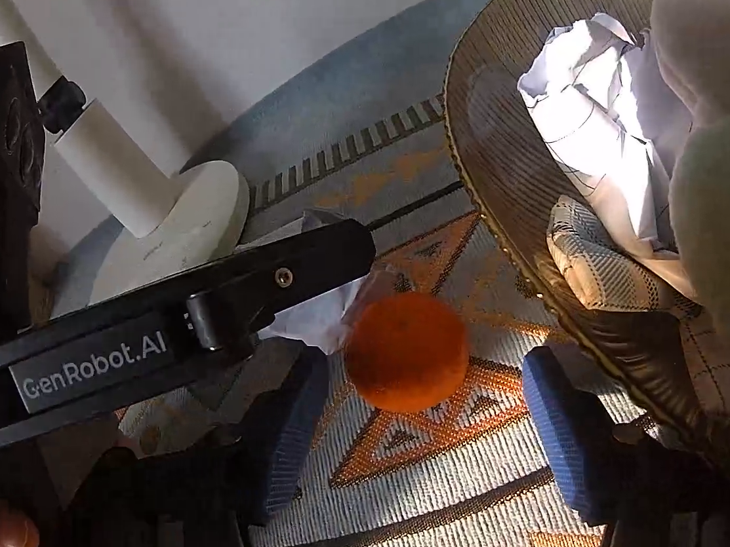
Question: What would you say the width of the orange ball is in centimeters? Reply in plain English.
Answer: It's about 4 centimetres across.

